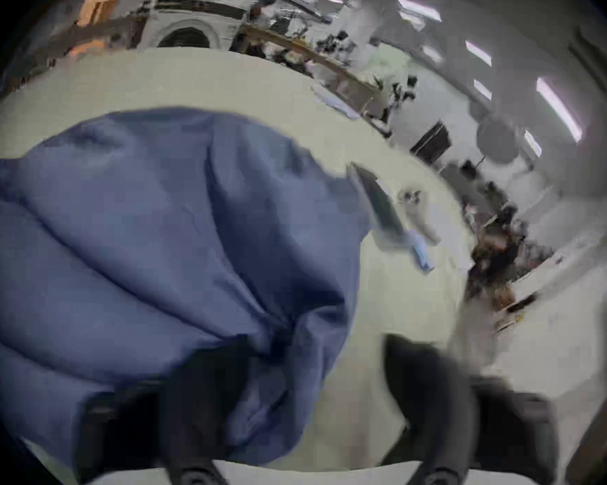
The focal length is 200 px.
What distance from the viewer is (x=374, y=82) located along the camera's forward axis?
3.529m

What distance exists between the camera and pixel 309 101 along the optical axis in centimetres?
43.4

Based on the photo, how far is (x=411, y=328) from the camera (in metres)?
0.206

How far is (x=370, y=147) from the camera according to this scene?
46.0 cm

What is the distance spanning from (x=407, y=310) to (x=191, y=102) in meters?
0.397

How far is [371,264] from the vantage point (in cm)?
21.6

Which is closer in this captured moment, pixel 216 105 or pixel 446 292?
pixel 216 105

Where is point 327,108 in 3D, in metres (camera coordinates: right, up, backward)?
(0.062, 0.382, -0.477)

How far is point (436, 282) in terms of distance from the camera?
0.947 feet

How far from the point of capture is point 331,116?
0.442 m

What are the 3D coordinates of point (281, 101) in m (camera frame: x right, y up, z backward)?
(-0.048, 0.288, -0.335)

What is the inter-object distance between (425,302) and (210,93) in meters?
0.460

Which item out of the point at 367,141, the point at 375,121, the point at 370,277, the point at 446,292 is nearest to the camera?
the point at 370,277

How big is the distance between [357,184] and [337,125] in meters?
0.244

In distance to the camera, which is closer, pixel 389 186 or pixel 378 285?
pixel 378 285

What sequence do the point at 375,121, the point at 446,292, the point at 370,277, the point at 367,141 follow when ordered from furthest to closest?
the point at 375,121, the point at 367,141, the point at 446,292, the point at 370,277

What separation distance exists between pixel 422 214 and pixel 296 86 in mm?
509

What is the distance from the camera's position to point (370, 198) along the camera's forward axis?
0.278m

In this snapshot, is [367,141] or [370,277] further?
[367,141]

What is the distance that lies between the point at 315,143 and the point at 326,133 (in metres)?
0.084

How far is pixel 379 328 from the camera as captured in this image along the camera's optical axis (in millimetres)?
182

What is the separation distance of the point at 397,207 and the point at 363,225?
15.4 centimetres

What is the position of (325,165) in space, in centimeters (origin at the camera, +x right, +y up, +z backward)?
(3.1, 10.9, -26.6)
